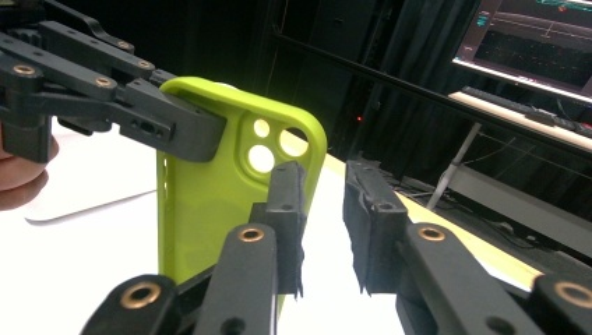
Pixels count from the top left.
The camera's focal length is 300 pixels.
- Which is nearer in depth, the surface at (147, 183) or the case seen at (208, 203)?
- The case seen at (208, 203) is closest.
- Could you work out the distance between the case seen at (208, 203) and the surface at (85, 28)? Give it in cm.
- My estimate is 10.7 cm.
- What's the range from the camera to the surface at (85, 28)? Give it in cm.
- I'd estimate 15.1 cm.
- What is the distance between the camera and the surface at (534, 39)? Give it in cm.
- Depth: 130.7 cm.
